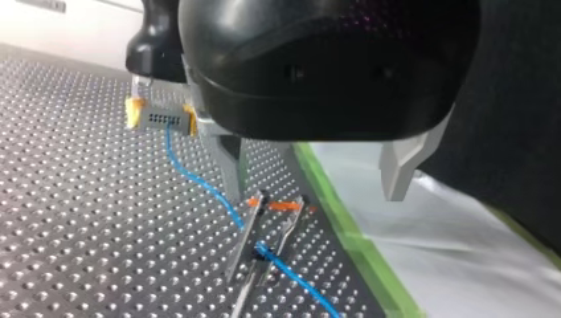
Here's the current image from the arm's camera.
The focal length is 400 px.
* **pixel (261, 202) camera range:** 20.9 cm
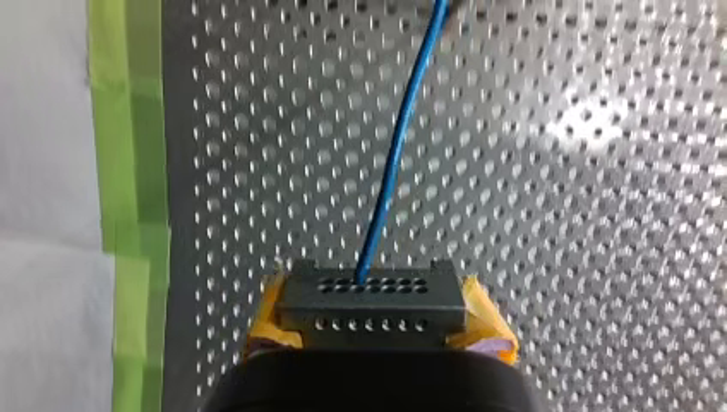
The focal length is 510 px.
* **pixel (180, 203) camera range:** 38.2 cm
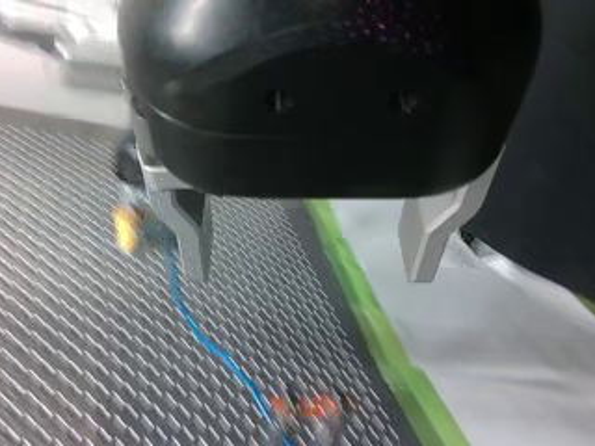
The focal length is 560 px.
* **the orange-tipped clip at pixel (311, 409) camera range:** 47.6 cm
